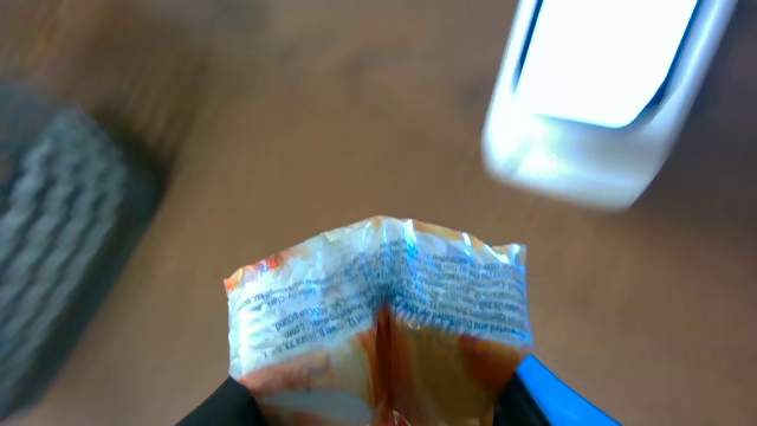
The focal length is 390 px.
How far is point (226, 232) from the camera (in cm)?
36.5
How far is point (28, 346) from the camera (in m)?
0.363
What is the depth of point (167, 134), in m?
0.435
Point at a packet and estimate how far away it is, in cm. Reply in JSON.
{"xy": [380, 327], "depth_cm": 7.0}
